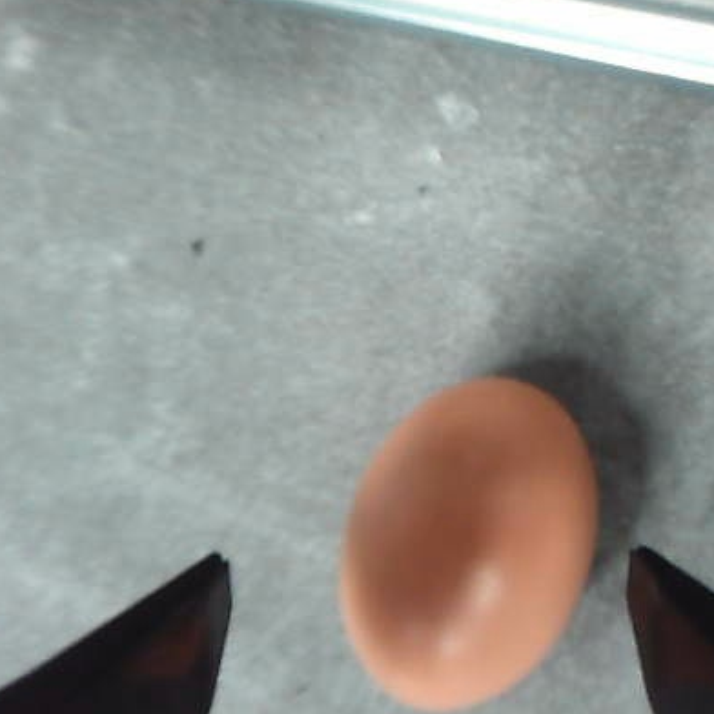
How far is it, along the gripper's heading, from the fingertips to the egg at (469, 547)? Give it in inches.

0.4 inches more.

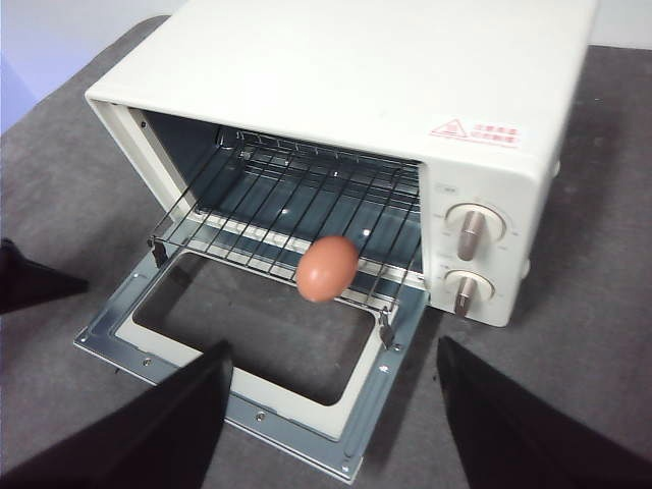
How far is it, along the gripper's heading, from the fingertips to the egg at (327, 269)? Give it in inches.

8.7 inches more.

